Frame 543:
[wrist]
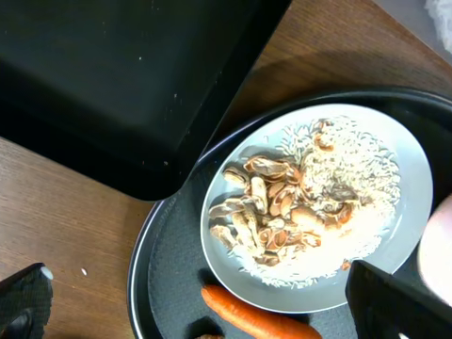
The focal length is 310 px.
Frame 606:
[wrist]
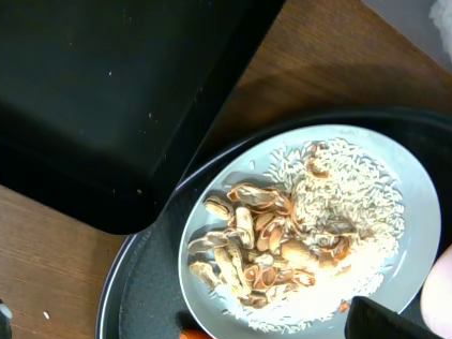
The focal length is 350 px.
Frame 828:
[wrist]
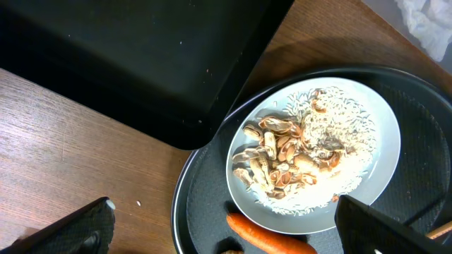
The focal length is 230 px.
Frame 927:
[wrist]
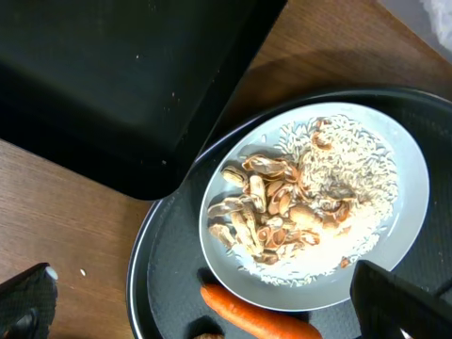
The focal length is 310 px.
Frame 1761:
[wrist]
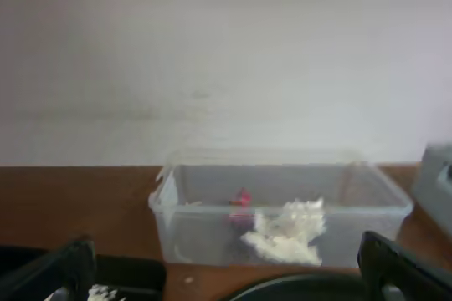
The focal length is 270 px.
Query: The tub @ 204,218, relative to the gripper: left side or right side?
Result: Left.
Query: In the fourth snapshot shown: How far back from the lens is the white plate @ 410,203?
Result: 25.6 cm.
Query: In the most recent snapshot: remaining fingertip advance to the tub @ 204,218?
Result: 18.2 cm.
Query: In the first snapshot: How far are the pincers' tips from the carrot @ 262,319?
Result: 20.9 cm.
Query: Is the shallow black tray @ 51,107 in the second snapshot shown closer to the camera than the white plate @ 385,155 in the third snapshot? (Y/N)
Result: Y.
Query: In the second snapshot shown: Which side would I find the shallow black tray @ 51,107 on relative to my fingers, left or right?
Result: Left.
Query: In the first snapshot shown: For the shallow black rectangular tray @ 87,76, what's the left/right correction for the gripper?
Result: Left by 7.8 cm.
